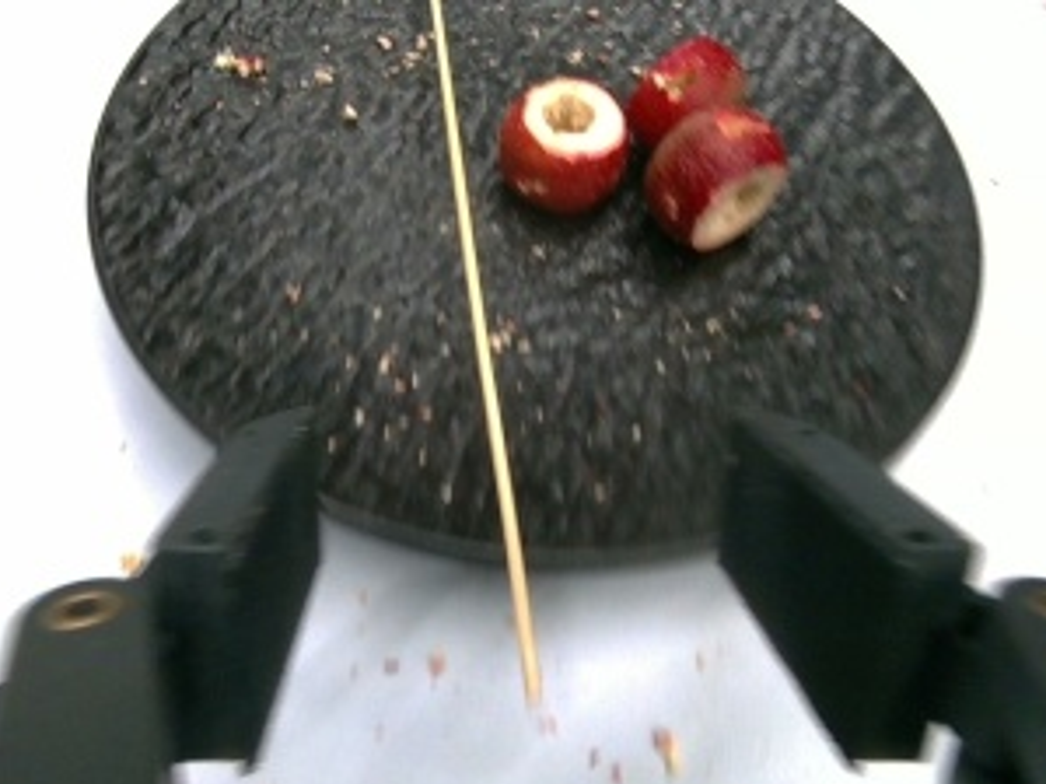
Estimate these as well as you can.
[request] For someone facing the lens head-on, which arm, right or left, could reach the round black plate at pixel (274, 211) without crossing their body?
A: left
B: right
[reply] B
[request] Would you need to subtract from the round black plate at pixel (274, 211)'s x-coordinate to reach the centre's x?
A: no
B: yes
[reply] A
